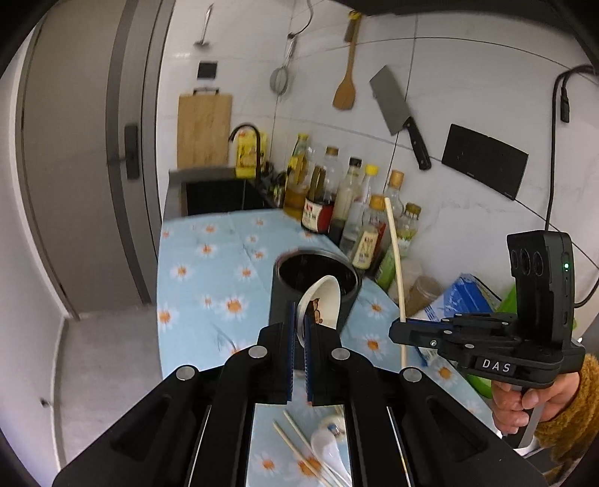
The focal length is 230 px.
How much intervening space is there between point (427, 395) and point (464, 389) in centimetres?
41.3

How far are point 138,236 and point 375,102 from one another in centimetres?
127.5

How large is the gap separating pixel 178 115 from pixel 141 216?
0.561 meters

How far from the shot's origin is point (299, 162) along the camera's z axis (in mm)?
675

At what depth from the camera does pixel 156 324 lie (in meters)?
1.231

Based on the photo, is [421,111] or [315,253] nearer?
[315,253]

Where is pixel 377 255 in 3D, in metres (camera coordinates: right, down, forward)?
(0.181, 0.011, 0.533)

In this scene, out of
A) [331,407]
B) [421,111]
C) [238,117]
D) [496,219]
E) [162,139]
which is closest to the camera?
[331,407]

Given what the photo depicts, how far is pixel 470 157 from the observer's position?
0.321m

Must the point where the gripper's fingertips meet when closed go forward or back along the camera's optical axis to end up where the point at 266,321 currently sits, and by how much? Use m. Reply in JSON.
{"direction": "forward", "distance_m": 0.267}

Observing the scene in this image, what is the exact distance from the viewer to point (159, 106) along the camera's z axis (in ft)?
2.481

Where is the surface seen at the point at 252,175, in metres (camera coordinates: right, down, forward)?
(-0.244, -0.376, 1.092)

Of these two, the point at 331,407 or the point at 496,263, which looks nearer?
the point at 331,407

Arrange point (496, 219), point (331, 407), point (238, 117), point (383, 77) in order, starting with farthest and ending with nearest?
point (238, 117) → point (383, 77) → point (496, 219) → point (331, 407)

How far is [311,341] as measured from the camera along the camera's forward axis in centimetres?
8.7

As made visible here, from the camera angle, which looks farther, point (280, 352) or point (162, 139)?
point (162, 139)

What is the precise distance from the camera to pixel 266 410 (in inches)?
10.25

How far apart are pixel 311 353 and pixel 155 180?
120.1cm

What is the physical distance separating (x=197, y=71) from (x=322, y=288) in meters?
1.139

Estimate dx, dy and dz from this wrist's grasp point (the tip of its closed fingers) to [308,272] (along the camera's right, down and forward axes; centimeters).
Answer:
(1.0, -0.4, 19.9)

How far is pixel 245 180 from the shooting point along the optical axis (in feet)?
3.566

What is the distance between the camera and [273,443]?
0.219 meters

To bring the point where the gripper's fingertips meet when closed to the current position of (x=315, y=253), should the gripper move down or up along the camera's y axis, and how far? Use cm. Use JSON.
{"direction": "up", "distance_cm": 3.1}

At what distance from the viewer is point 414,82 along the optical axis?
37.9cm

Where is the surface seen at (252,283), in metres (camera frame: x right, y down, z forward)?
(-0.103, 0.067, 0.477)

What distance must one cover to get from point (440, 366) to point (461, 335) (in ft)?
0.982

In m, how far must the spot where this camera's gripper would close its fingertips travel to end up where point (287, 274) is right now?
0.172
